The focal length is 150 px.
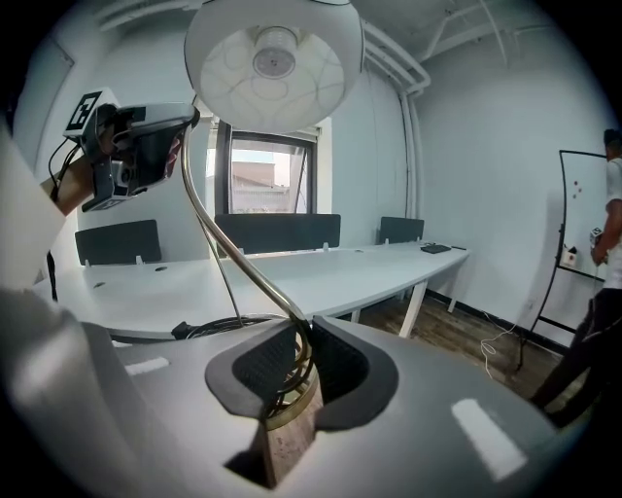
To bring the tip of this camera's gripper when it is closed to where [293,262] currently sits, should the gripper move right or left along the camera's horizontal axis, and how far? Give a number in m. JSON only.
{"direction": "left", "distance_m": 0.079}

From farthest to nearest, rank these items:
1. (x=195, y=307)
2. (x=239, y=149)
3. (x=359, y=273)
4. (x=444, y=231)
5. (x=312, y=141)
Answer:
(x=444, y=231) → (x=312, y=141) → (x=239, y=149) → (x=359, y=273) → (x=195, y=307)

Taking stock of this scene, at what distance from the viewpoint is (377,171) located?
1195 mm

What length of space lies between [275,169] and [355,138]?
28.01 inches

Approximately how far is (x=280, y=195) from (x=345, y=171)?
1.811ft

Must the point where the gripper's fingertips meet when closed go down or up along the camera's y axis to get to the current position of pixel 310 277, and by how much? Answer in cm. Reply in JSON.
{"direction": "down", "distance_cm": 7.1}

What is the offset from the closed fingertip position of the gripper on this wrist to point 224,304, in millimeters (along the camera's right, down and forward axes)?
(-234, 113, 257)

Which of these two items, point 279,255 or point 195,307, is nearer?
point 195,307

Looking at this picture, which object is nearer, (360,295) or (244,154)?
(360,295)

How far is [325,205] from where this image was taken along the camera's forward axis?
111.0 cm

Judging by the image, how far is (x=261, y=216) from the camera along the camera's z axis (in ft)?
2.564

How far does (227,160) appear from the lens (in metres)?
0.862

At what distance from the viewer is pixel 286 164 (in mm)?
1134

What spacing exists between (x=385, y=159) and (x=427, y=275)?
3.938 feet

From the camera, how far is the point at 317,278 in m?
0.557

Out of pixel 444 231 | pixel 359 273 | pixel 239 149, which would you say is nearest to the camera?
pixel 359 273

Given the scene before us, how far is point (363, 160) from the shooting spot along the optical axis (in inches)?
43.39

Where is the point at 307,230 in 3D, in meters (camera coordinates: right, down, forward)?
(-0.011, -0.100, 0.908)

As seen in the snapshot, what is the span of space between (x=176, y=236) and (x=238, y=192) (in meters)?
0.541

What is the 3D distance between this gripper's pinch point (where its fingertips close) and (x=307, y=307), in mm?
289

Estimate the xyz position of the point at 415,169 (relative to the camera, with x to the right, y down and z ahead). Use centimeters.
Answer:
(121.7, -87.7, 135.7)

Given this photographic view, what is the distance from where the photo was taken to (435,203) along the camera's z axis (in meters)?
1.394

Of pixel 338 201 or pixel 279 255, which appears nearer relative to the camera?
pixel 279 255

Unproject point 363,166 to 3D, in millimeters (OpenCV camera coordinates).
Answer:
(462, -671, 1113)

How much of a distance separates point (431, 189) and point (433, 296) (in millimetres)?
1358

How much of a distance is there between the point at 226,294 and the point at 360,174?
3.996ft

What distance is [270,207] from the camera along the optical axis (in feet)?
3.774
